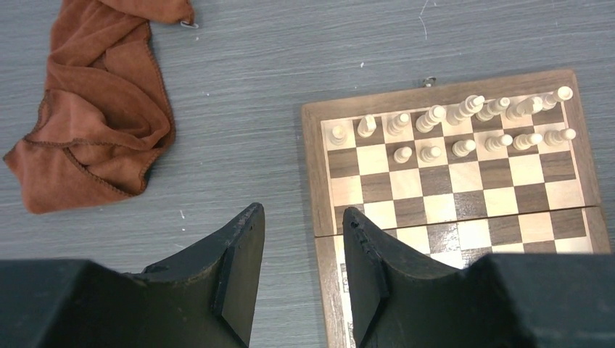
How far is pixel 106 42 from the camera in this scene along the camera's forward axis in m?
0.369

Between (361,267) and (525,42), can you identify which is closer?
(361,267)

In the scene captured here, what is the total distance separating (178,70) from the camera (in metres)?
0.380

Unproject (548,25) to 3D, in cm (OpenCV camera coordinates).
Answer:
(27.5, -17.2, 35.4)

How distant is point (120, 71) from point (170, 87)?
59 millimetres

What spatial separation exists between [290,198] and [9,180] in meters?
0.351

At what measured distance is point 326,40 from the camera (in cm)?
37.1

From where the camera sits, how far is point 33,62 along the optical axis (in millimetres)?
395

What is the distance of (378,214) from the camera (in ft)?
1.063

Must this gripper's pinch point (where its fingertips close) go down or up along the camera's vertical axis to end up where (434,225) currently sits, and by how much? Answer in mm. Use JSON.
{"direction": "down", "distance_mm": 33}

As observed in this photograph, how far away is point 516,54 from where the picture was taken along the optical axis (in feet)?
1.160

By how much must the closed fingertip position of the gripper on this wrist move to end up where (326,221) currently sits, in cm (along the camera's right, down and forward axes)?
(2.2, 3.0, 17.8)

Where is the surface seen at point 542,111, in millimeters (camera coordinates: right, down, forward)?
(243, -67, 321)

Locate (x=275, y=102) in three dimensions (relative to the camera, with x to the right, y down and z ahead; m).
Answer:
(-0.037, -0.086, 0.368)

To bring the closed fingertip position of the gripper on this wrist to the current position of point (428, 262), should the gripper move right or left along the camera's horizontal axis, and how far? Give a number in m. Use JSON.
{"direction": "right", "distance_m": 0.033}

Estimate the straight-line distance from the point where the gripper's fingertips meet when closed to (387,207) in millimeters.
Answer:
195

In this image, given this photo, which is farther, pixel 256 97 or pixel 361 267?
pixel 256 97

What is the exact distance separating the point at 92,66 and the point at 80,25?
5.3 centimetres

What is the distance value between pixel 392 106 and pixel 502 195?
0.144 metres

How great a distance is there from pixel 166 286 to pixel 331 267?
29.1 cm

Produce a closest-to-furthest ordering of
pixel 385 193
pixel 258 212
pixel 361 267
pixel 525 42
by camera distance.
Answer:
1. pixel 361 267
2. pixel 258 212
3. pixel 385 193
4. pixel 525 42

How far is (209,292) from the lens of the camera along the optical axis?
0.067 meters

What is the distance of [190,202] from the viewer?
365 mm

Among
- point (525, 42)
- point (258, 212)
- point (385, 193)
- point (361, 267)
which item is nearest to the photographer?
point (361, 267)

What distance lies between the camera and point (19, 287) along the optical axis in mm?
32

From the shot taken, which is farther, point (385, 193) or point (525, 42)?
point (525, 42)

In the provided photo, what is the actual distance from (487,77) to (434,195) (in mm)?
155
